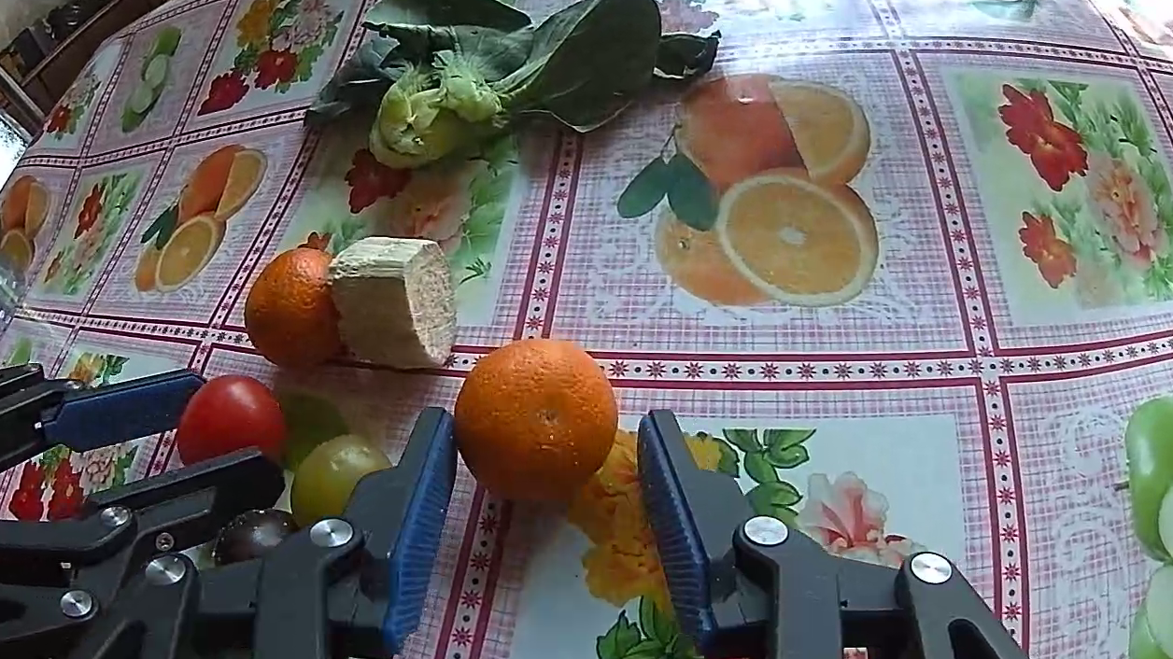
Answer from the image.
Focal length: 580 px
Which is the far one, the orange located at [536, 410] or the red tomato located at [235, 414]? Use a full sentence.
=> Given the orange located at [536, 410] and the red tomato located at [235, 414], the farther one from the lens is the red tomato.
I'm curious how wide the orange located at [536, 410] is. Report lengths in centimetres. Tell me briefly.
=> The orange located at [536, 410] is roughly 3.3 centimetres across.
